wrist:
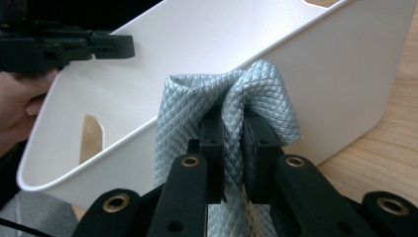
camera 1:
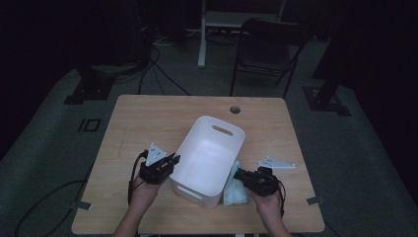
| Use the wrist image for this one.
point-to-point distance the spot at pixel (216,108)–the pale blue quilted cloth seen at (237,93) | 1.7 centimeters |
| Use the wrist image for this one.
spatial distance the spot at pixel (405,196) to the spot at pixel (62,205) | 173.5 centimeters |
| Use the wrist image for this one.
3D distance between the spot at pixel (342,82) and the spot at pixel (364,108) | 5.5 centimeters |
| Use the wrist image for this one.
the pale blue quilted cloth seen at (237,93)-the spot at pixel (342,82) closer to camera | The pale blue quilted cloth seen at (237,93) |
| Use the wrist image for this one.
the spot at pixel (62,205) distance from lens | 139.7 centimeters |
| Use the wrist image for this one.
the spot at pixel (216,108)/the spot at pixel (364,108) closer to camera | The spot at pixel (216,108) |
